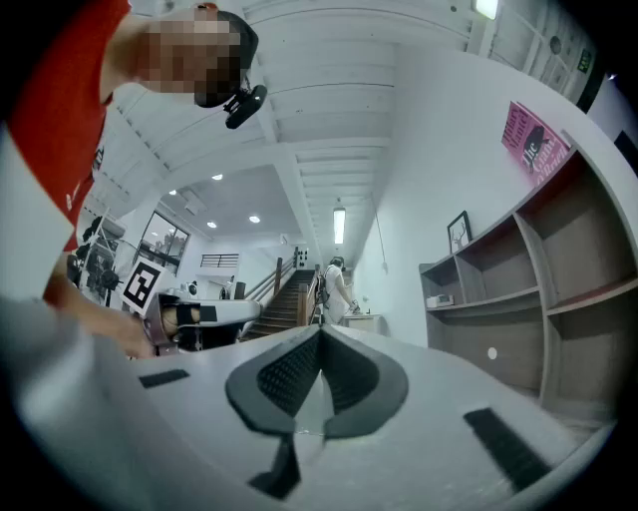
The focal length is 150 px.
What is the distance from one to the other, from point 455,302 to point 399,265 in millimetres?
819

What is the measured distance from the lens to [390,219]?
1636 millimetres

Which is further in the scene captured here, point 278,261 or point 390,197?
point 278,261

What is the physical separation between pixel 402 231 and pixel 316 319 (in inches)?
57.91

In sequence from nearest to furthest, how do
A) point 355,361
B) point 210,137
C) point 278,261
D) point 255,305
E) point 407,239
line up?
point 355,361
point 255,305
point 407,239
point 210,137
point 278,261

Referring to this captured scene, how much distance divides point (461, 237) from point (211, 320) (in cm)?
89.6

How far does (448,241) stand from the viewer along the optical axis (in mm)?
691

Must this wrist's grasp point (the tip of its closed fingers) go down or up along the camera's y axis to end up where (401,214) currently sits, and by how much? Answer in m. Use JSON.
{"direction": "up", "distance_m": 0.422}

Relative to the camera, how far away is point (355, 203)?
261.1 centimetres

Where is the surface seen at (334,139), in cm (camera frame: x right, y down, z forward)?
(14.6, -122.7, 140.0)

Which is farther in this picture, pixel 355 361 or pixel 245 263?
pixel 245 263

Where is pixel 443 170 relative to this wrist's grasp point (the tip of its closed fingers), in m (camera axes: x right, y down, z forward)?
(0.710, -0.527, 0.552)

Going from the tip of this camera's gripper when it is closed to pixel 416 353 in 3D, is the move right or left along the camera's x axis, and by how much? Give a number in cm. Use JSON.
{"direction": "right", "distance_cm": 5.8}

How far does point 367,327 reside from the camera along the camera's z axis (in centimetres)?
151.9

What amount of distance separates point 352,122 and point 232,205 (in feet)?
10.328

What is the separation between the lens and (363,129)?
139.2 cm

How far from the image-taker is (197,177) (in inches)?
67.47

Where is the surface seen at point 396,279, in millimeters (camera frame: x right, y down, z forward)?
(799, 292, 1484)

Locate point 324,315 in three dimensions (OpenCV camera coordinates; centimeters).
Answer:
(4.7, 84.9, 191.9)

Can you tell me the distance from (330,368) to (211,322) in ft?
0.466

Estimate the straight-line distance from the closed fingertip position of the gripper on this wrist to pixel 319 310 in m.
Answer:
1.961

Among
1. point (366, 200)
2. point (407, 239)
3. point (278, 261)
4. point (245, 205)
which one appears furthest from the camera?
point (278, 261)

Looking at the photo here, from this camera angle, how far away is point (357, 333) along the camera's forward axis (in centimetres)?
9.6

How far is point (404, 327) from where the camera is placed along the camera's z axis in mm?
1220

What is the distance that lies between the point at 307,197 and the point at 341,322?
80.87 inches

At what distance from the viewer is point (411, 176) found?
3.455ft

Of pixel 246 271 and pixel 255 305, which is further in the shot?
pixel 246 271
